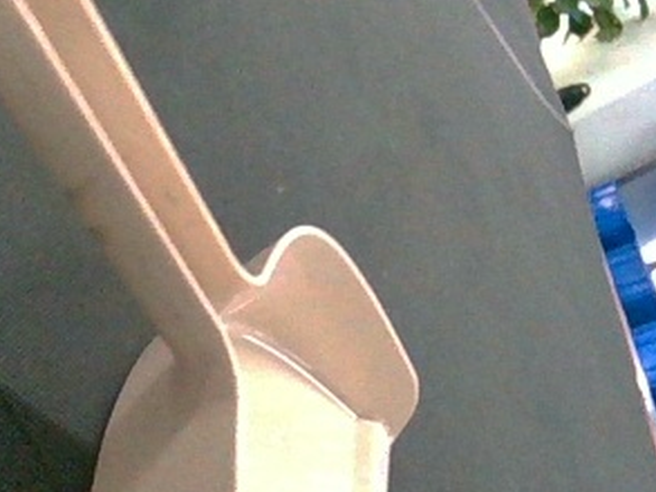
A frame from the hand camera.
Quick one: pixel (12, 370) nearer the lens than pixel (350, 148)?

yes

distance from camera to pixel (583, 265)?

The photo places pixel (583, 265) at a depth of 117.6 cm.

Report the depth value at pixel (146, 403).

The camera is separated from pixel (146, 403) by 24.0 cm.

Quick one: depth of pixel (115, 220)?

Relative to the camera, pixel (115, 220) sits at a depth of 18.8 cm.

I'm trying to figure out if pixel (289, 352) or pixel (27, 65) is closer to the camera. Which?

Pixel (289, 352) and pixel (27, 65) differ in depth, and the closer of them is pixel (27, 65).

